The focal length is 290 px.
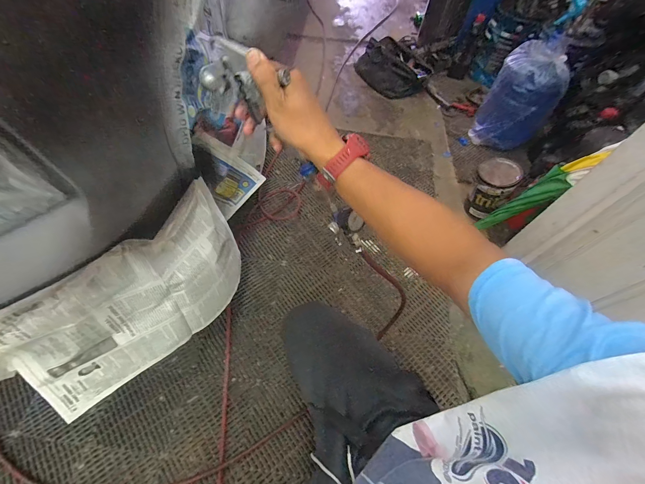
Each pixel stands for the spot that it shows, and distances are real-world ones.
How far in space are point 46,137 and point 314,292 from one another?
31.46 inches

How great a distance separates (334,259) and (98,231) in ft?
2.446

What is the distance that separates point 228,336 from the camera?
0.931 metres

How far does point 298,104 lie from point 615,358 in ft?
1.172

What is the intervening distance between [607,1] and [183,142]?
6.585ft

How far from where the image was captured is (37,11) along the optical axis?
330 mm

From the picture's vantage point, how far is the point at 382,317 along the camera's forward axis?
98.1 cm

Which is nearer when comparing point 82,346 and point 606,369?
point 606,369

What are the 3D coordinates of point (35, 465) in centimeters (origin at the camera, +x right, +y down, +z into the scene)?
(-73.1, 56.8, 73.3)

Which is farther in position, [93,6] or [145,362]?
[145,362]

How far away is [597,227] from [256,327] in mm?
982

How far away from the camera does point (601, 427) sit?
19.2cm

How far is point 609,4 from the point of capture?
1.370 metres

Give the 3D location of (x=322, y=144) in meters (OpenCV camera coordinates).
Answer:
(0.000, -0.118, 0.348)

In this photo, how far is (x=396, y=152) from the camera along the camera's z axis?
1.436 metres

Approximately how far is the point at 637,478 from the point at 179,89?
27.44 inches

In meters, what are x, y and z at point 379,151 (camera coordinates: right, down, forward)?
(0.290, -0.466, 1.478)

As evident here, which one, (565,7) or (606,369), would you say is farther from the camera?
(565,7)

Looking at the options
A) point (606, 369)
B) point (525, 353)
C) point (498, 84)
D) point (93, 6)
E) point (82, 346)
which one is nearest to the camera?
point (606, 369)

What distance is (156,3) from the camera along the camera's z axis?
0.437m

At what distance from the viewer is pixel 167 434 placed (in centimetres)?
78.7

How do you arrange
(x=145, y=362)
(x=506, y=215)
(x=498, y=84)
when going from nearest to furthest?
(x=145, y=362)
(x=506, y=215)
(x=498, y=84)

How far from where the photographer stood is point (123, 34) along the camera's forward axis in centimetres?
41.3
